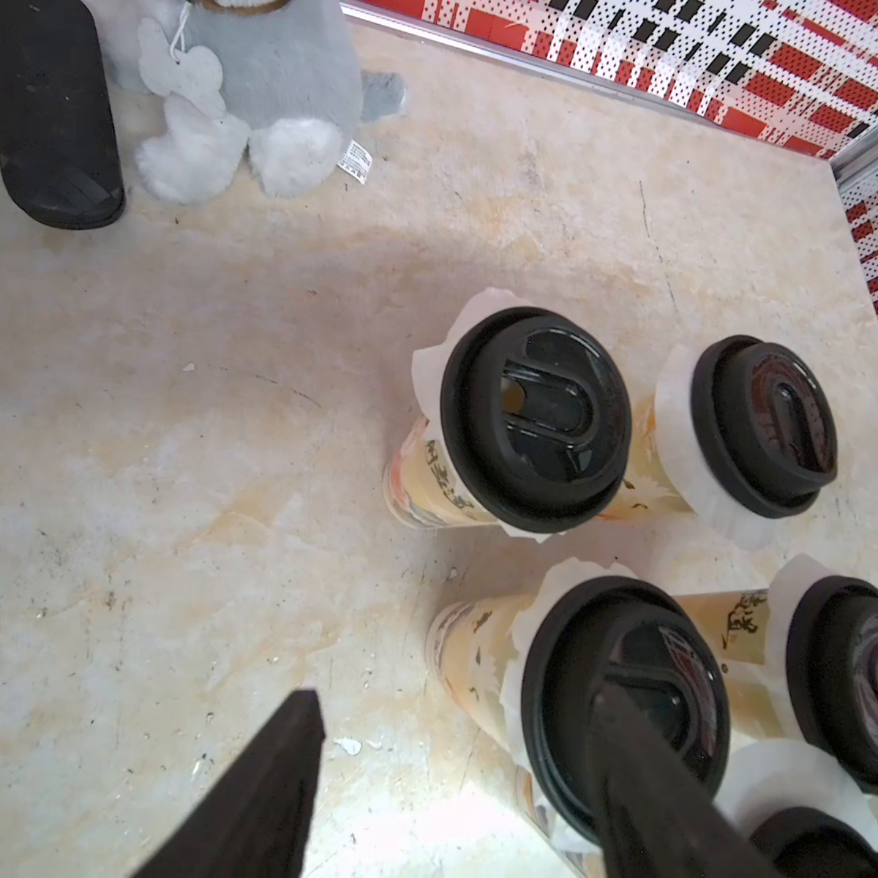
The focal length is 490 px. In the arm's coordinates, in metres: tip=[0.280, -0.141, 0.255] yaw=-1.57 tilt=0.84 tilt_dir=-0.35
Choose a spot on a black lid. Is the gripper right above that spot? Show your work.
Black lid: pixel (534, 419)
Where the gripper would land: (313, 636)
Offset right in the image ≈ 0.058 m
Offset up in the image ≈ 0.083 m
Image right, in the arm's axes = (cos(yaw), sin(yaw)) = (cos(-1.57), sin(-1.57)) = (0.001, -1.000)
Image up, in the arm's axes = (-sin(yaw), cos(yaw)) = (1.000, 0.001)
Move = offset right · image right + offset up · image up = 0.058 · (0.001, -1.000) + 0.083 · (1.000, 0.001) = (0.083, -0.058) m
New position = tip + move = (0.280, -0.141) + (0.083, -0.058) = (0.363, -0.199) m
Length of the move = √(0.083² + (-0.058)²) = 0.101 m
Lined up (within 0.02 m)? 0.101 ≥ 0.02, so no
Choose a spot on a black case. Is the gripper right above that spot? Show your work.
Black case: pixel (55, 113)
Where the gripper would land: (313, 636)
Offset right in the image ≈ -0.181 m
Offset up in the image ≈ 0.283 m
Image right, in the arm's axes = (cos(yaw), sin(yaw)) = (cos(-1.57), sin(-1.57)) = (0.001, -1.000)
Image up, in the arm's axes = (-sin(yaw), cos(yaw)) = (1.000, 0.001)
Move = offset right · image right + offset up · image up = -0.181 · (0.001, -1.000) + 0.283 · (1.000, 0.001) = (0.283, 0.181) m
New position = tip + move = (0.280, -0.141) + (0.283, 0.181) = (0.563, 0.040) m
Length of the move = √(0.283² + 0.181²) = 0.336 m
Lined up (within 0.02 m)? 0.336 ≥ 0.02, so no
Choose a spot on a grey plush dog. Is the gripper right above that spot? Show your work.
Grey plush dog: pixel (267, 77)
Where the gripper would land: (313, 636)
Offset right in the image ≈ -0.063 m
Offset up in the image ≈ 0.297 m
Image right, in the arm's axes = (cos(yaw), sin(yaw)) = (cos(-1.57), sin(-1.57)) = (0.001, -1.000)
Image up, in the arm's axes = (-sin(yaw), cos(yaw)) = (1.000, 0.001)
Move = offset right · image right + offset up · image up = -0.063 · (0.001, -1.000) + 0.297 · (1.000, 0.001) = (0.297, 0.063) m
New position = tip + move = (0.280, -0.141) + (0.297, 0.063) = (0.577, -0.078) m
Length of the move = √(0.297² + 0.063²) = 0.304 m
Lined up (within 0.02 m)? 0.304 ≥ 0.02, so no
